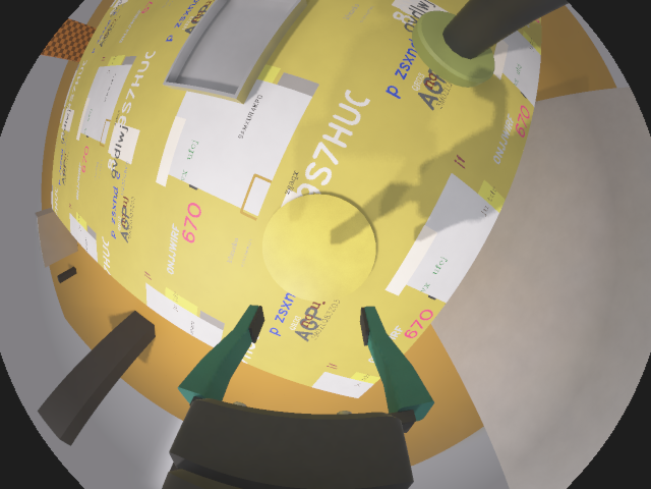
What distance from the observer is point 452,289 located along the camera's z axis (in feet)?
0.672

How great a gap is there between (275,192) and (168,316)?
0.240 m

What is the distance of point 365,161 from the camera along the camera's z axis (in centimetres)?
16.9

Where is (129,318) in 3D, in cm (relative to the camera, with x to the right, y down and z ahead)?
(-185.8, 70.0, 132.8)

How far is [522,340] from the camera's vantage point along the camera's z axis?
0.988 feet

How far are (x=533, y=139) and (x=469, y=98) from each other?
65.4 centimetres

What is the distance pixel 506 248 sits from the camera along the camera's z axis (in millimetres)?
465

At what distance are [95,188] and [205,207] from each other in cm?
23.6

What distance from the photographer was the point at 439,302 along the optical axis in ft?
0.689

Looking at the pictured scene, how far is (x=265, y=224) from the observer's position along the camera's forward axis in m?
0.189

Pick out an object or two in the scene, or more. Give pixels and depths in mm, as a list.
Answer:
- coaster (318,248): 190 mm
- tray (232,47): 130 mm

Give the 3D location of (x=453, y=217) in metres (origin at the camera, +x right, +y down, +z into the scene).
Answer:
(0.124, -0.026, 0.180)

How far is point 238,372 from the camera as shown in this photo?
157.0cm

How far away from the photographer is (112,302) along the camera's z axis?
1458 millimetres

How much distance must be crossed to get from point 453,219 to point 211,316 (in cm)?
29.2

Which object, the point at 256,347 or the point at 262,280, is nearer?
the point at 262,280

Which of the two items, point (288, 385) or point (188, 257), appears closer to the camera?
point (188, 257)

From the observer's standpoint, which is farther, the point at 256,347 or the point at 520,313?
the point at 520,313
